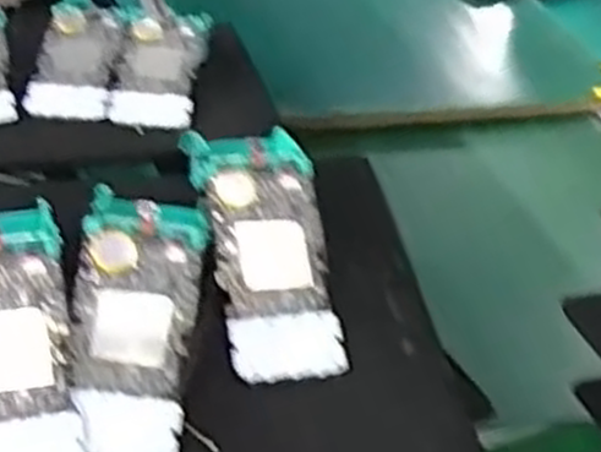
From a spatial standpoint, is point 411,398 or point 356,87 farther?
point 356,87

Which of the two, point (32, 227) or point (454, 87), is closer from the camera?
point (32, 227)

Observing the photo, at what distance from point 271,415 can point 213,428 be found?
0.04m

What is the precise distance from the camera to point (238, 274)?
58.6 centimetres

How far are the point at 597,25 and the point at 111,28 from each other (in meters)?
0.78

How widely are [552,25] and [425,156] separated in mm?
465

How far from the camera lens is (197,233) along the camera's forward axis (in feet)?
1.91

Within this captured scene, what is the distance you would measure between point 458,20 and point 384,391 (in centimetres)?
92.2

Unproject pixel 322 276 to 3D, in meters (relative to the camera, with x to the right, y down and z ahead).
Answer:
(0.013, 0.031, 0.601)

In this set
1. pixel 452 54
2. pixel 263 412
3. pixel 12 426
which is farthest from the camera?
pixel 452 54

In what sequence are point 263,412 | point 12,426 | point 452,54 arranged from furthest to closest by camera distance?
point 452,54
point 263,412
point 12,426

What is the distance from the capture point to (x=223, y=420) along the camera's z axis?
1.801 ft

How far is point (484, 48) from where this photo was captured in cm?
138.8

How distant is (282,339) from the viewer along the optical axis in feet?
1.91

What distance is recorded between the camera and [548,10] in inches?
53.92

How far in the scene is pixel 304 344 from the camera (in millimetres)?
584

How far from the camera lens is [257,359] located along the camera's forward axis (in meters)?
0.57

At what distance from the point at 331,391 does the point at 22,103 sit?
40.7 centimetres

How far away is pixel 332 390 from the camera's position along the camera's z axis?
0.58 metres

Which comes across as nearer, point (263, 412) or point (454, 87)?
point (263, 412)

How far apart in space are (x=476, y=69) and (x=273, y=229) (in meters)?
0.87

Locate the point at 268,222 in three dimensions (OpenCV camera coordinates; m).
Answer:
(-0.020, -0.002, 0.598)

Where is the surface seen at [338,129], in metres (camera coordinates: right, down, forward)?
(0.039, -0.100, 1.021)
